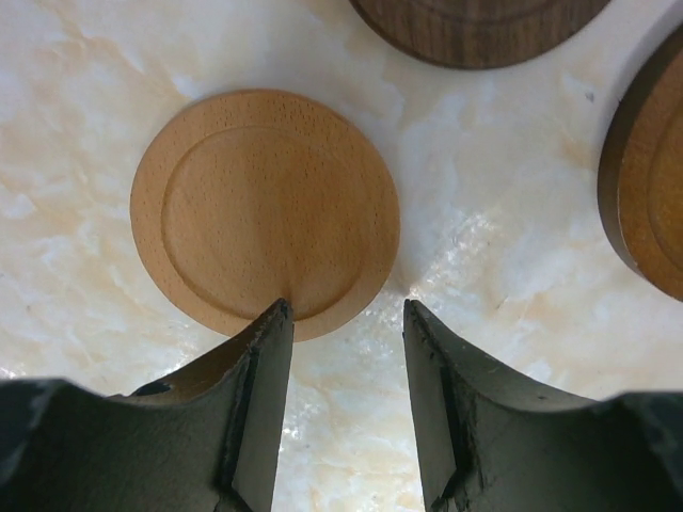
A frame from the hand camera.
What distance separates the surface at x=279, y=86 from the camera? I'd say 126 millimeters.
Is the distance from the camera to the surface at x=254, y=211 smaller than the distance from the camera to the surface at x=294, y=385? yes
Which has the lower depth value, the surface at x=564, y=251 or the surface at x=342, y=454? The surface at x=564, y=251 is nearer.
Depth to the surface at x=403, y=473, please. It's roughly 200 millimeters from the lens.
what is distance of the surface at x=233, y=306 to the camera Maybe 156 millimeters.
